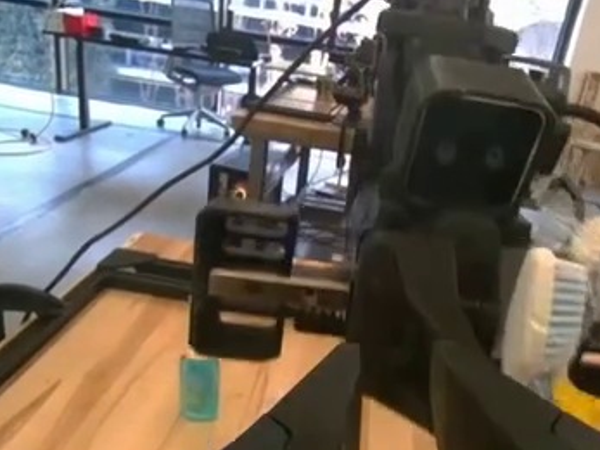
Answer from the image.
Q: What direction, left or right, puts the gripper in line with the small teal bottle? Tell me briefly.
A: The answer is left.
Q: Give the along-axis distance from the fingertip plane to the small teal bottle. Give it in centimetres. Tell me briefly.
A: About 34.7 cm.
